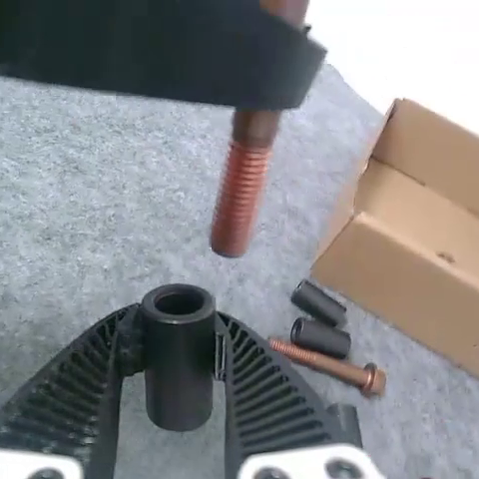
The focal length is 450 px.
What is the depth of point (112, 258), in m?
0.291
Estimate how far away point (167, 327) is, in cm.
11.3
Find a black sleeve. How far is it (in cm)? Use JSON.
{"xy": [178, 360], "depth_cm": 11.7}
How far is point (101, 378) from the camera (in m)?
0.099
